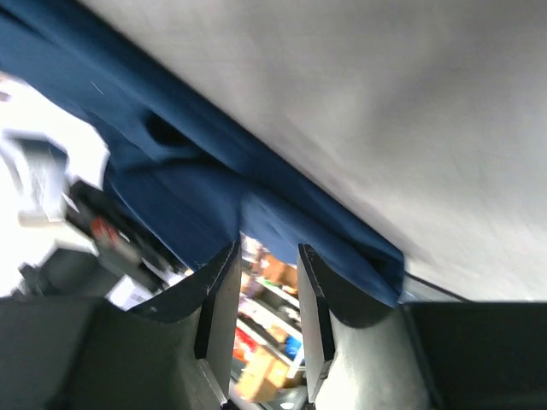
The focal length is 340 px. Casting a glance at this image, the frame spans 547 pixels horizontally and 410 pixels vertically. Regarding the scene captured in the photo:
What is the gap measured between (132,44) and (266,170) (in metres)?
0.075

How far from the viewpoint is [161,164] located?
7.06 inches

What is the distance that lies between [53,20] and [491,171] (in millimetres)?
137

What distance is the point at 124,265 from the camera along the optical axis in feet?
0.770

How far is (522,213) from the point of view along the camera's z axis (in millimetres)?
89

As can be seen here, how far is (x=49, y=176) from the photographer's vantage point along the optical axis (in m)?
0.190

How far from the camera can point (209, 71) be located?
4.19 inches

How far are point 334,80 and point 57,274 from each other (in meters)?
0.233

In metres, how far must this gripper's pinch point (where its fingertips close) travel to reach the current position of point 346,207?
0.063

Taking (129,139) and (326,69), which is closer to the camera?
(326,69)

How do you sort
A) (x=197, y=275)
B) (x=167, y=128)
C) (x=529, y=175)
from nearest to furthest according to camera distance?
(x=529, y=175) < (x=197, y=275) < (x=167, y=128)

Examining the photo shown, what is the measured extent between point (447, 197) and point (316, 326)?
59 mm

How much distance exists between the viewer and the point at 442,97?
63 mm

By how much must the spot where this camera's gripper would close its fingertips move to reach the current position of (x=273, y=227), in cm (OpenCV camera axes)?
(0.2, -0.4, 4.9)

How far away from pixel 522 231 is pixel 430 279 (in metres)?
0.203

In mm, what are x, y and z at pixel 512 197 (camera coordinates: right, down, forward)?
(60, -2, 84)

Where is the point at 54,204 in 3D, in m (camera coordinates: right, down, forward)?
(-0.135, 0.000, 0.203)

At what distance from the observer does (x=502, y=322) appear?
33 mm

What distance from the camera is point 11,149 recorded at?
172mm

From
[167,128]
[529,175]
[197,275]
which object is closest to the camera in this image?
[529,175]

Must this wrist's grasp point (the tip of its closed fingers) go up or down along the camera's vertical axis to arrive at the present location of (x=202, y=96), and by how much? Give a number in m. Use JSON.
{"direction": "up", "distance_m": 0.061}

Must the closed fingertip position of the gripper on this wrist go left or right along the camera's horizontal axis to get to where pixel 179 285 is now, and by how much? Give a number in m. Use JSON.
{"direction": "left", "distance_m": 0.023}

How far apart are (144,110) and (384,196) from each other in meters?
0.111

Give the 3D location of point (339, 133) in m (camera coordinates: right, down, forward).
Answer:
(0.020, -0.022, 0.102)

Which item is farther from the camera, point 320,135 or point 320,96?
point 320,135

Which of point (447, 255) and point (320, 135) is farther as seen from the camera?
point (447, 255)

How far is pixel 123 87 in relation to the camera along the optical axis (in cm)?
12.4
